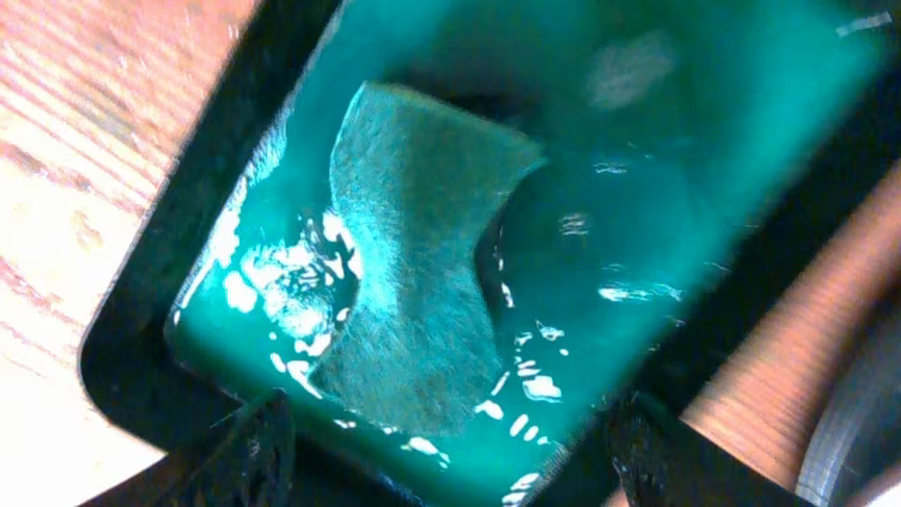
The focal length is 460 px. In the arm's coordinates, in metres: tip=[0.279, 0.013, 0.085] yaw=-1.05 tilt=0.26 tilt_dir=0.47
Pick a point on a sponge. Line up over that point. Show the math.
Sponge: at (430, 164)
Where the gripper would land: (448, 309)
Offset right in the image ≈ -0.006 m
Offset up in the image ≈ 0.051 m
Image right, in the arm's axes = (cos(yaw), sin(yaw)) = (cos(-1.05), sin(-1.05)) = (0.498, -0.867)
Image up, in the arm's axes = (-sin(yaw), cos(yaw)) = (0.867, 0.498)
Move = offset right × image right + offset up × image up = -0.006 × (0.498, -0.867) + 0.051 × (0.867, 0.498) = (0.041, 0.031) m
New position = tip + move = (0.279, 0.013) + (0.041, 0.031) = (0.320, 0.044) m
Distance to move = √(0.041² + 0.031²) = 0.051 m
Lined up before the move (within 0.02 m)? 0.051 ≥ 0.02, so no
